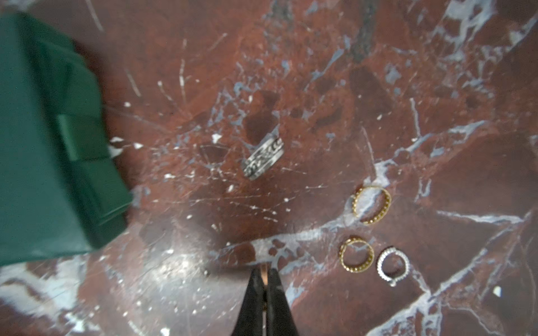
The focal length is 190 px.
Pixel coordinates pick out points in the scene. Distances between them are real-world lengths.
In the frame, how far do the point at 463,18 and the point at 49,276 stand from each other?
0.802ft

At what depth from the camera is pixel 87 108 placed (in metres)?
0.080

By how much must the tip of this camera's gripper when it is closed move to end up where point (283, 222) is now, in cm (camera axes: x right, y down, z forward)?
(1.1, -2.3, 0.9)

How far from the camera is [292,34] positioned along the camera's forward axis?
9.0cm

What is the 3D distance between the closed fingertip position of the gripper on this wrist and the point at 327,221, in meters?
0.044

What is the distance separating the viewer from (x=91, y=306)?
103 mm

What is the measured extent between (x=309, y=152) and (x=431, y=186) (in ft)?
0.241

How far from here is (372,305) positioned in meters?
0.117

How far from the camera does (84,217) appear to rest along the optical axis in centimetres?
7.6

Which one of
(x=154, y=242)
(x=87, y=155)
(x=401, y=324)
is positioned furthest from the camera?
(x=401, y=324)

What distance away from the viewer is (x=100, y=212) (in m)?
0.080

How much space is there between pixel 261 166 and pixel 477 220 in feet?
0.452

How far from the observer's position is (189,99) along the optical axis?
0.091 m

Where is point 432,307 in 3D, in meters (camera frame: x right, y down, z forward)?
(0.109, 0.083, 0.121)

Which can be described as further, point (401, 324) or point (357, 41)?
point (401, 324)

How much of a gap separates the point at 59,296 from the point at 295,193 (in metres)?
0.136

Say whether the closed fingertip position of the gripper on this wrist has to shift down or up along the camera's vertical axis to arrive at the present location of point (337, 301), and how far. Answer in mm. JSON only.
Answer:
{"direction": "down", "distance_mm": 24}

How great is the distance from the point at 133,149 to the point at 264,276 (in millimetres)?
92

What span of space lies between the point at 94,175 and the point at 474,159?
194 mm

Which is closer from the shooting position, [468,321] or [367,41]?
[367,41]

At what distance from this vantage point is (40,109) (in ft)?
0.224

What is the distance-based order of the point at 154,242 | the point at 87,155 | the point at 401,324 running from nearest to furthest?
1. the point at 87,155
2. the point at 154,242
3. the point at 401,324

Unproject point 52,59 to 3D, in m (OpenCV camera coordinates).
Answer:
(-0.077, -0.037, 0.070)

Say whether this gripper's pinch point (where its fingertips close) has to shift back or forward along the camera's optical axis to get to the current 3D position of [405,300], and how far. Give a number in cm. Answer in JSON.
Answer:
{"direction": "forward", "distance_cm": 2.3}

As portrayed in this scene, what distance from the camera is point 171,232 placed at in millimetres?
100

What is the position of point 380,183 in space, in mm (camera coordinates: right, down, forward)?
(66, 8, 105)

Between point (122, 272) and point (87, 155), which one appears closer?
point (87, 155)
